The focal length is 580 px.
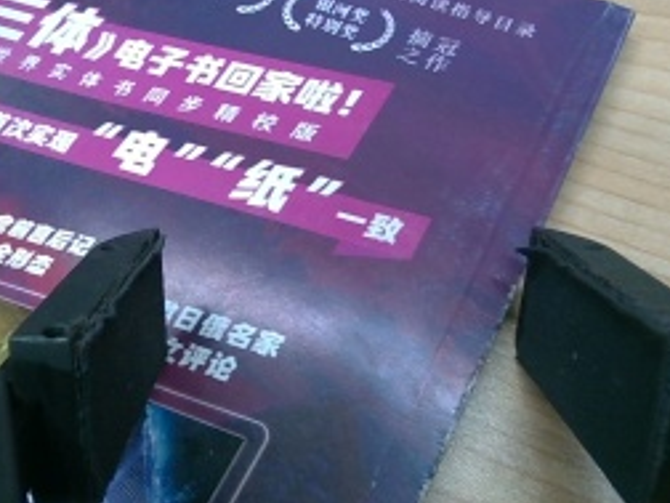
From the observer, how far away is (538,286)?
86 mm

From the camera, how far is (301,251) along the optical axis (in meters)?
0.111

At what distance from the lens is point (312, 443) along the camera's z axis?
0.096 m

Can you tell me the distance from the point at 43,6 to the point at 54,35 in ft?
0.040

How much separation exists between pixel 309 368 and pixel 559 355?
0.133ft

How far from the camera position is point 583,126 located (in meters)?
0.121

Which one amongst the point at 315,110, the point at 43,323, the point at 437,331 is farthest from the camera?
the point at 315,110

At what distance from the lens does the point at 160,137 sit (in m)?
0.127

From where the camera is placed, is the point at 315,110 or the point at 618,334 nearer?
the point at 618,334

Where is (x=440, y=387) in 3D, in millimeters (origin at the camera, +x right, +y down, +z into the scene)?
(17, 23, 99)

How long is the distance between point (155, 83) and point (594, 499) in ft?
0.401

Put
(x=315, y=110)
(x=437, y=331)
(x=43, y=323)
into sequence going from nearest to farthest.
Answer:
(x=43, y=323)
(x=437, y=331)
(x=315, y=110)

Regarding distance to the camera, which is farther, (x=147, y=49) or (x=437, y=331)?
(x=147, y=49)

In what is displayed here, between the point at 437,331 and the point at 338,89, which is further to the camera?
the point at 338,89

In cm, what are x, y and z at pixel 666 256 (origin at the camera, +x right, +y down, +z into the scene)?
(6.3, 0.1, 11.4)

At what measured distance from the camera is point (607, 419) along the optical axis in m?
0.074

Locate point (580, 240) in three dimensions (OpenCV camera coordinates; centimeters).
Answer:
(3.4, -0.2, 8.4)

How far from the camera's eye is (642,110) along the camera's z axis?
0.130 metres

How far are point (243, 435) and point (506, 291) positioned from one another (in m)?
0.052

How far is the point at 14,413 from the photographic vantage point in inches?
2.46

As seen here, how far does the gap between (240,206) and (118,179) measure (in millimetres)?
29

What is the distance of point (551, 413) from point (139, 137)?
101mm

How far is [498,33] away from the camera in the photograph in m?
0.133
